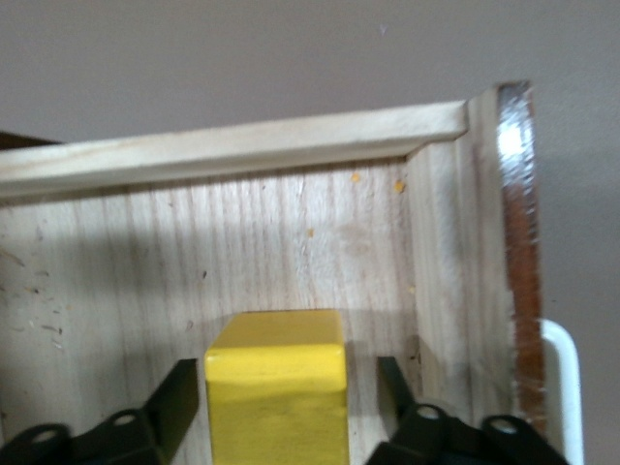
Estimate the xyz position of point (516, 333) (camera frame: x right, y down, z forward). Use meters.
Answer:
(0.057, 0.028, 0.104)

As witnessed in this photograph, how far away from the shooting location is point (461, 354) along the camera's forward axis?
0.449ft

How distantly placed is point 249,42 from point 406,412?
0.26 m

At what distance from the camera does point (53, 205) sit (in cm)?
17.4

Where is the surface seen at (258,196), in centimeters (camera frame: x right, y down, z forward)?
(-2.4, -1.7, 16.9)

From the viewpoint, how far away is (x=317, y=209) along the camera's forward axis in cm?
16.9

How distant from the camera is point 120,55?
279mm

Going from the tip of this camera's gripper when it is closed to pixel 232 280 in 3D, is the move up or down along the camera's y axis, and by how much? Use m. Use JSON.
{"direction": "up", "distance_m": 0.038}

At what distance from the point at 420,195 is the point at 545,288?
0.17m

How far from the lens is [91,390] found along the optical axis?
0.595ft

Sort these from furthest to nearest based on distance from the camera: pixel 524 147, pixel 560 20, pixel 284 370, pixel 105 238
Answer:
pixel 560 20, pixel 105 238, pixel 284 370, pixel 524 147

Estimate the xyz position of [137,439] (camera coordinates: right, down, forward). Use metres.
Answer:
(-0.047, 0.054, 0.098)

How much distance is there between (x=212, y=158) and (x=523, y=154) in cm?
9.1

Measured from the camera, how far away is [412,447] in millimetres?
90

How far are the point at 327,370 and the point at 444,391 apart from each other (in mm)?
52

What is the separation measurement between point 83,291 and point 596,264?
313mm

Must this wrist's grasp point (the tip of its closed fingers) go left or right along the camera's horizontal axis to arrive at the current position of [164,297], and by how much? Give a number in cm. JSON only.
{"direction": "left", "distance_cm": 5.9}

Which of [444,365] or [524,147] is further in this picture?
[444,365]

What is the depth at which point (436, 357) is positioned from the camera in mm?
151

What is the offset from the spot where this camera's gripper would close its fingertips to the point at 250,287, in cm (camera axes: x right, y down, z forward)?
(-1.8, -3.5, 1.0)

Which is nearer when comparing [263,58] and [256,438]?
[256,438]

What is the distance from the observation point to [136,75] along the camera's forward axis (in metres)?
0.28

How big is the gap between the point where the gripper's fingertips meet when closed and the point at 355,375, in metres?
0.03

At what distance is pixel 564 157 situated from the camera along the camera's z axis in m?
0.25

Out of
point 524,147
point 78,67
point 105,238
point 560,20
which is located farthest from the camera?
point 78,67

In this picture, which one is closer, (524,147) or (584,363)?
(524,147)

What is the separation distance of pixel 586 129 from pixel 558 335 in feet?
0.60
